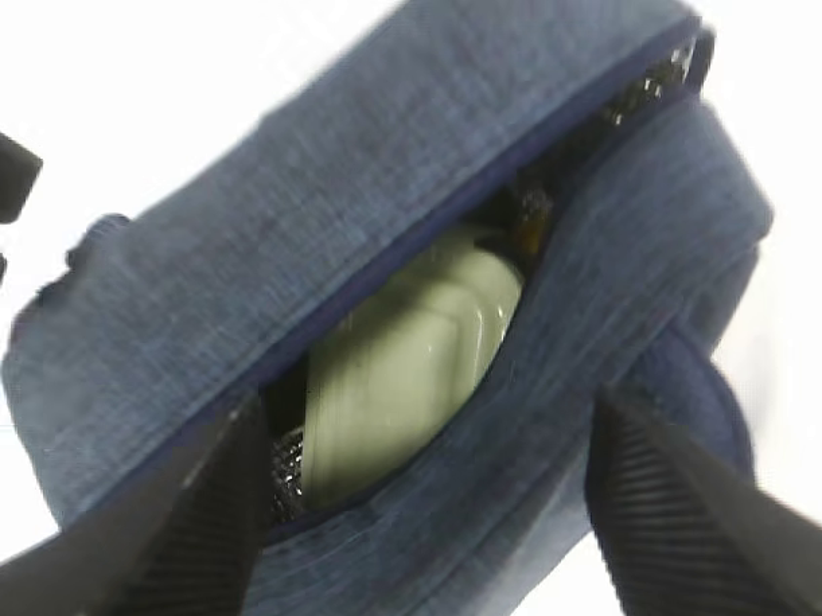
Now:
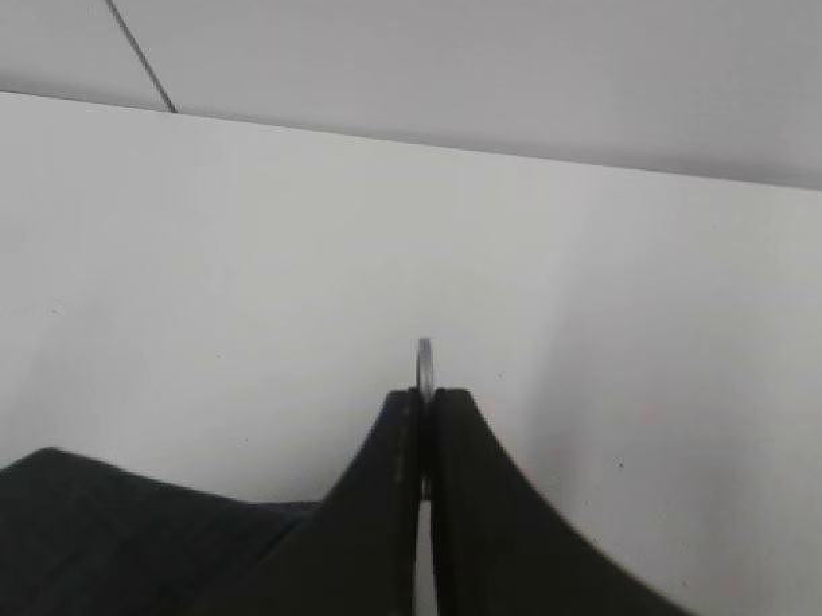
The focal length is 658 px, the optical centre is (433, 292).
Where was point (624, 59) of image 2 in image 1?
out of view
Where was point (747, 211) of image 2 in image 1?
out of view
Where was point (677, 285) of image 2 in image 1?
out of view
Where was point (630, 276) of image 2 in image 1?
out of view
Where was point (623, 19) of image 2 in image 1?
out of view
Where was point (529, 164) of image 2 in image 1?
out of view
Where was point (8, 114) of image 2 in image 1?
out of view
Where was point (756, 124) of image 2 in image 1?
out of view
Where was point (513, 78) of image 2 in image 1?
out of view
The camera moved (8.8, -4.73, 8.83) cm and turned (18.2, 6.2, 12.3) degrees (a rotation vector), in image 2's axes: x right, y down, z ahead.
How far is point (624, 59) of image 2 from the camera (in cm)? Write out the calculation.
In image 1: out of view, so can't triangulate
Depth ≈ 33.3 cm
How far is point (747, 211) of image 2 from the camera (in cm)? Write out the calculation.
In image 1: out of view, so can't triangulate
Depth ≈ 34.2 cm
